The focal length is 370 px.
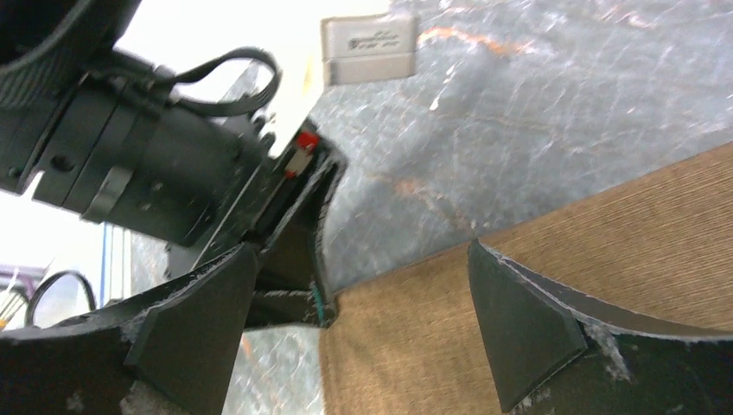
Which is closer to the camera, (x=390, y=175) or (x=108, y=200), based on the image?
(x=108, y=200)

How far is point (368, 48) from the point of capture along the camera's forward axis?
0.434 feet

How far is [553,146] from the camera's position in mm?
186

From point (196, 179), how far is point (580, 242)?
0.538ft

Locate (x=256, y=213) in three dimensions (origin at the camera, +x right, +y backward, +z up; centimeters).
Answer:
(-4.2, -14.5, -0.2)

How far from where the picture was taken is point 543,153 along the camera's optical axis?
0.19m

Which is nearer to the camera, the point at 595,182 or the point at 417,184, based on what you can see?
the point at 595,182

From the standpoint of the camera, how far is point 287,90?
0.453 ft

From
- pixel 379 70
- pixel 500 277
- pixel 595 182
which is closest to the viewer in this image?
pixel 500 277

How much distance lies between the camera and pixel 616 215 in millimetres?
160

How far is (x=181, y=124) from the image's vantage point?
13.9 cm

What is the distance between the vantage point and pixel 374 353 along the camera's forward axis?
211 mm

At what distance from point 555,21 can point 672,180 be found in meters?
0.11

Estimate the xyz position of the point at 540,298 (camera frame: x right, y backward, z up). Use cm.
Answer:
(4.2, -8.9, -2.2)

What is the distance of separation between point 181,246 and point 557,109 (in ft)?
0.62

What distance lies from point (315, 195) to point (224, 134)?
44 millimetres

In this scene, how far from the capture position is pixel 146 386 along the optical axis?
0.07 metres

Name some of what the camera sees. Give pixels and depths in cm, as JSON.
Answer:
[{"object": "napkin", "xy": [415, 346], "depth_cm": 19.7}]
